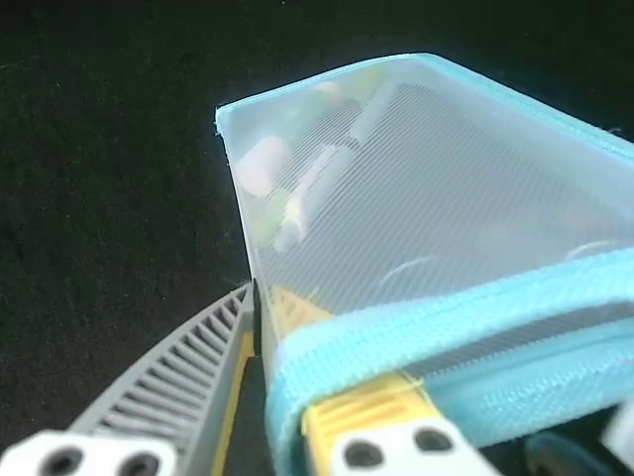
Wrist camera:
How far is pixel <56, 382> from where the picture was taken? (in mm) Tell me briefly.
About 271 mm from the camera.
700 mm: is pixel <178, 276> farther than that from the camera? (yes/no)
no
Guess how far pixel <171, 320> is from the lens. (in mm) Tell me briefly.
Estimated at 265 mm.
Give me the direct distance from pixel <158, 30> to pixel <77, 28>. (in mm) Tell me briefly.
52 mm or so.
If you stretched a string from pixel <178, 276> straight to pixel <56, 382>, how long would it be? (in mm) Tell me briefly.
Around 97 mm.
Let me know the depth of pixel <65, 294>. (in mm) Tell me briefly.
Somewhere near 272 mm.
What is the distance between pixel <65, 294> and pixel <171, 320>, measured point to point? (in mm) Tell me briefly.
Looks like 68 mm.
